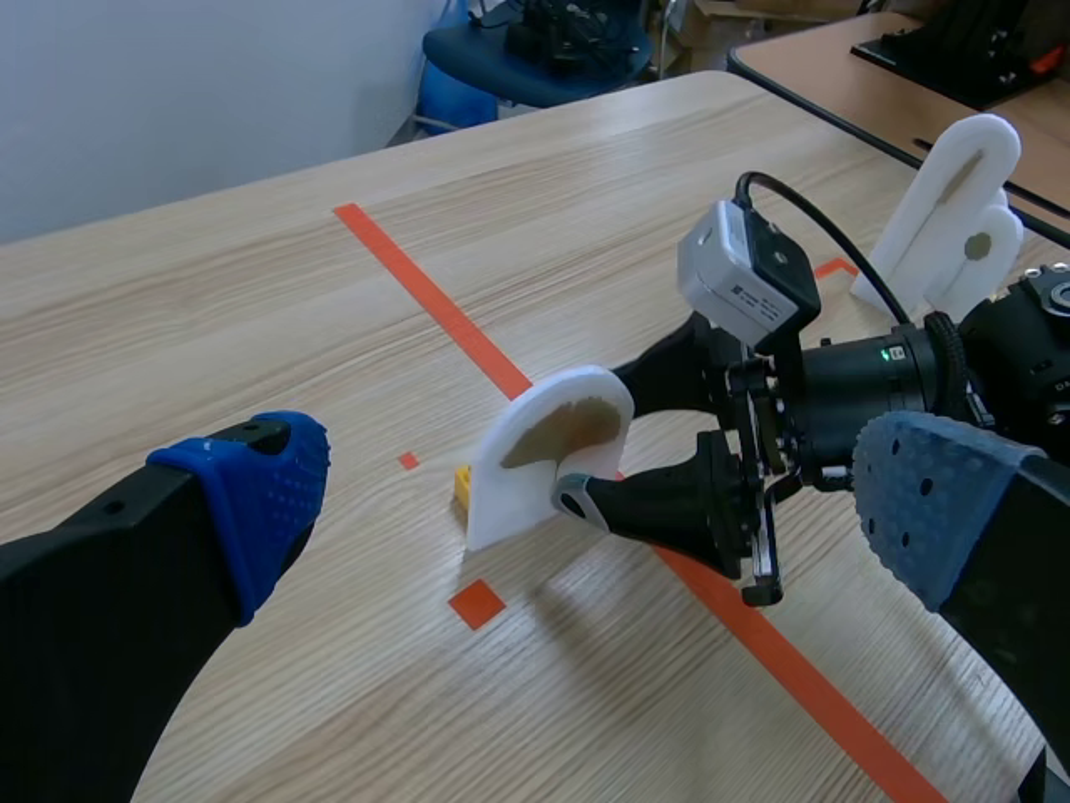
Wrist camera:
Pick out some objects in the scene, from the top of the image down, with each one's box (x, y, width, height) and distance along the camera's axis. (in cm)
- blue chair: [423, 0, 229, 107], 145.5 cm
- blue plastic bag: [418, 0, 80, 136], 174.4 cm
- cardboard box: [670, 0, 54, 49], 186.5 cm
- yellow block: [455, 465, 16, 47], 34.4 cm

